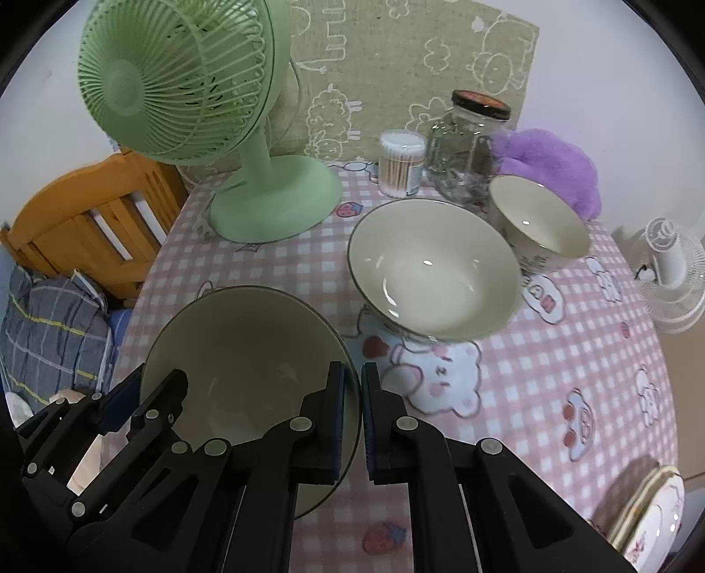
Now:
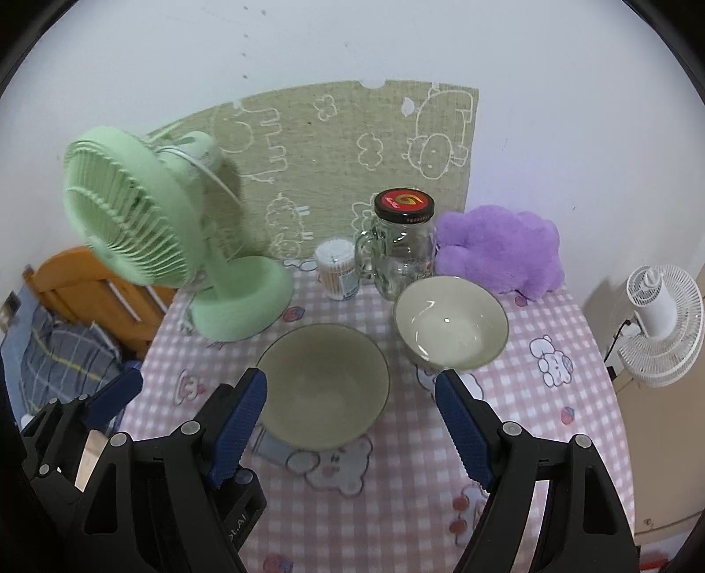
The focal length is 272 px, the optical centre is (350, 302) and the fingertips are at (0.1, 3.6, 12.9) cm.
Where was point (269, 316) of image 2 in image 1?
[321, 211]
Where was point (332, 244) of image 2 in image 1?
[396, 136]
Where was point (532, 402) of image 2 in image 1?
[599, 313]
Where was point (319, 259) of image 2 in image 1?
[387, 147]
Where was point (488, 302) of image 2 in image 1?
[564, 208]
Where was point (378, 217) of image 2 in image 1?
[461, 108]
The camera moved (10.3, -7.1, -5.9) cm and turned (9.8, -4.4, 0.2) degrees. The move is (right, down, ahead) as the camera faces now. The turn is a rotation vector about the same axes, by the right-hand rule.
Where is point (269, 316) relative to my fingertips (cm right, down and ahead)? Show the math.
Match in image 1: (321, 211)
Lens distortion: small
Without the rotation = (321, 211) rotated by (-9.8, 4.4, -0.2) degrees = (343, 261)
Disparity in x = 343 - 269 = 74 px
Pixels from centre = 343 - 350 = -7 px
Depth = (focal length * move right - pixels from centre * move ahead) / disparity = (272 * 10.3 - (-7) * (-5.9)) / 74 = (2801.6 - 41.3) / 74 = 2760.3 / 74 = 37.3 cm
Right of the camera ≈ -11.4 cm
Down from the camera ≈ 2.0 cm
From the fingertips = (right, down, depth) - fingertips = (-11.4, 2.0, 37.3) - (0.1, 3.6, 12.9) = (-11.5, -1.6, 24.4) cm
Between the fingers? no
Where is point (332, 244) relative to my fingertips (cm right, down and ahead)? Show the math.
Match in image 1: (396, 136)
Lens distortion: too large to triangulate
Depth by eye ≈ 35.9 cm
Right of the camera = (x - centre x) * depth / focal length = (332 - 350) * 35.9 / 272 = -2.4 cm
Down from the camera = (y - centre y) * depth / focal length = (244 - 302) * 35.9 / 272 = -7.7 cm
From the fingertips = (right, down, depth) - fingertips = (-2.4, -7.7, 35.9) - (0.1, 3.6, 12.9) = (-2.5, -11.3, 23.0) cm
Between the fingers? no
